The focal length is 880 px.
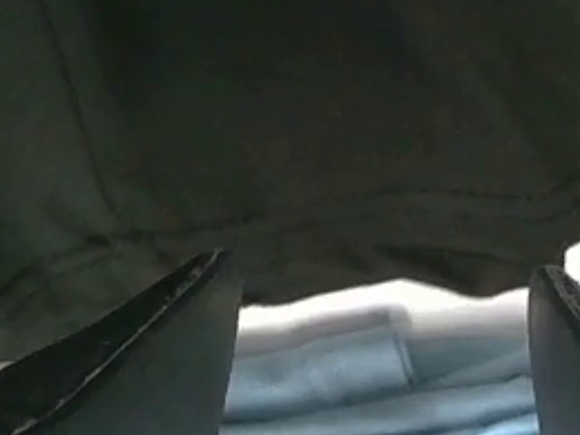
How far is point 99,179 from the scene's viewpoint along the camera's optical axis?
0.659 feet

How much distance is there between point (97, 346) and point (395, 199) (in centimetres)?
11.4

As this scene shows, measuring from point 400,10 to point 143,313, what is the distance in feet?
0.291

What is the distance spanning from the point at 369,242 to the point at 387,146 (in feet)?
0.097

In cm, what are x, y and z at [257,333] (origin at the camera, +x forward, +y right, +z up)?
(23.6, -0.8, -3.0)

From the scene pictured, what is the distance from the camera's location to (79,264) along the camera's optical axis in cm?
21.7

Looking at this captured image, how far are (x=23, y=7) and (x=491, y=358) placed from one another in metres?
0.146

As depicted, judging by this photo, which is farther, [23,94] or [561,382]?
[23,94]

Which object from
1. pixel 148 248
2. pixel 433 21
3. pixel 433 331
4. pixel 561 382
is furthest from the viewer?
pixel 433 331

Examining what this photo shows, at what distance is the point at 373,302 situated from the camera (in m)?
0.232

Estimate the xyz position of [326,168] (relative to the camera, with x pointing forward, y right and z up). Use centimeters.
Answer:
(20.1, 0.9, 1.1)

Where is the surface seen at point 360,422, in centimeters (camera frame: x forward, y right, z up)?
(22.3, 1.8, -5.2)

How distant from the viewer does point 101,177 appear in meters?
0.200

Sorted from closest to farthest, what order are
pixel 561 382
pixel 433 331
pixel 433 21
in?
1. pixel 561 382
2. pixel 433 21
3. pixel 433 331

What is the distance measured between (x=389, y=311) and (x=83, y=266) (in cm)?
7.8

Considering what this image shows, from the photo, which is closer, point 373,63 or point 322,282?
point 373,63

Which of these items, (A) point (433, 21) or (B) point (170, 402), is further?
(A) point (433, 21)

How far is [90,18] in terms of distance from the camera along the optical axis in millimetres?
175

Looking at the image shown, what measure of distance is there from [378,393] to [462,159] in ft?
0.220

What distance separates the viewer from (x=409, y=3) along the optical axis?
0.175 m

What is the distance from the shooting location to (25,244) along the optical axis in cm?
21.2

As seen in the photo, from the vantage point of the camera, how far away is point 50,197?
8.03 inches

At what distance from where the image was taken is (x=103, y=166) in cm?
19.8
